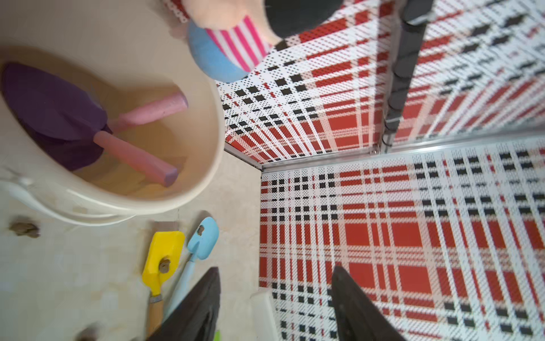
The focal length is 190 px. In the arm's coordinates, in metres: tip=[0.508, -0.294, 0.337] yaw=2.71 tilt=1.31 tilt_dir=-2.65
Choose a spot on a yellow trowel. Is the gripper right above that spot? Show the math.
Yellow trowel: pixel (167, 242)
Where the gripper would land: (15, 267)
Gap right in the picture ≈ 0.169 m
Gap up in the picture ≈ 0.035 m
Picture right, in the arm's axes = (cos(yaw), sin(yaw)) = (cos(2.71), sin(2.71)) = (-0.908, 0.418)
Picture up, in the arm's axes = (-sin(yaw), cos(yaw)) = (-0.418, -0.908)
Move = gap right × picture right + gap up × picture up = 0.169 × (-0.908, 0.418) + 0.035 × (-0.418, -0.908) = (-0.168, 0.039) m
Target = tip + move = (0.508, -0.294) + (-0.168, 0.039) = (0.340, -0.255) m
Distance to move = √((-0.168)² + 0.039²) = 0.172 m
Lined up (within 0.02 m)? 0.172 ≥ 0.02, so no
